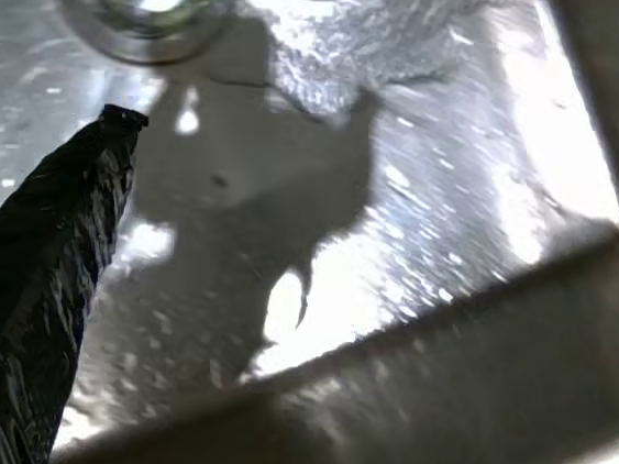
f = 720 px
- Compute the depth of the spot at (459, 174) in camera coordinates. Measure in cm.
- Approximately 47.0 cm
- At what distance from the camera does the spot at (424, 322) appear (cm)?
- Approximately 47.5 cm
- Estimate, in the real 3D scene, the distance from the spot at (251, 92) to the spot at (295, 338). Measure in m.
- Approximately 0.161 m
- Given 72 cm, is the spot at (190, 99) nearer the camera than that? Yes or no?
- Yes
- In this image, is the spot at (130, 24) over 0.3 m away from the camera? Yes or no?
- Yes
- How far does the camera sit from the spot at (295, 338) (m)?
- Approximately 0.470 m
